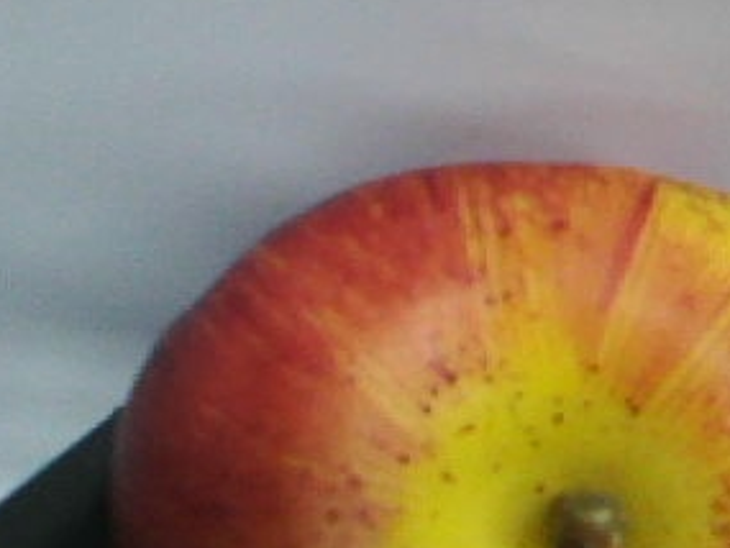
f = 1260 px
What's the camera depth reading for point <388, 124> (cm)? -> 13.7
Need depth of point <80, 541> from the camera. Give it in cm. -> 9.8
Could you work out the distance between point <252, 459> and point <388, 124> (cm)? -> 5.2
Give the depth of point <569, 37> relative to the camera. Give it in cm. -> 12.8
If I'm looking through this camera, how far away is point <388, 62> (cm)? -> 13.2
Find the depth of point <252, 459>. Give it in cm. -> 9.6
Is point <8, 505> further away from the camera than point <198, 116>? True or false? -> False
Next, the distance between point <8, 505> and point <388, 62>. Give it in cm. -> 5.7
